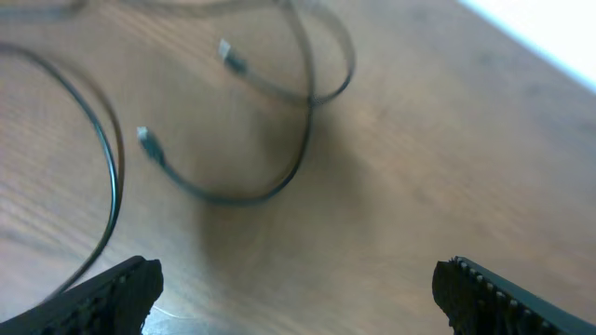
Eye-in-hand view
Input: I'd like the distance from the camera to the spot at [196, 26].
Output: approximately 11.9 in
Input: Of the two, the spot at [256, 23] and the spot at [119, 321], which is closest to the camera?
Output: the spot at [119, 321]
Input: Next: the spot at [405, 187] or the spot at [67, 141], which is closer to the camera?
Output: the spot at [67, 141]
